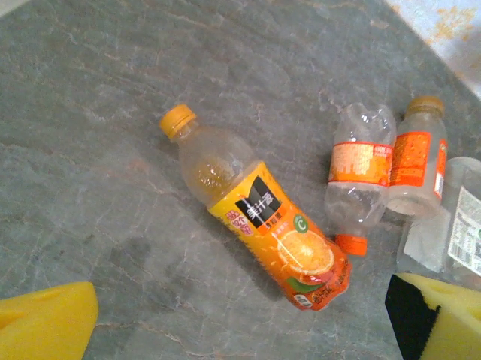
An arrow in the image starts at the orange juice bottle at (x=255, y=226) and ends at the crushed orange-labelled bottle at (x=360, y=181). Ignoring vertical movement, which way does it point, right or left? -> right
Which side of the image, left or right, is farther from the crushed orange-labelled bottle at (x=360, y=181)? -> left
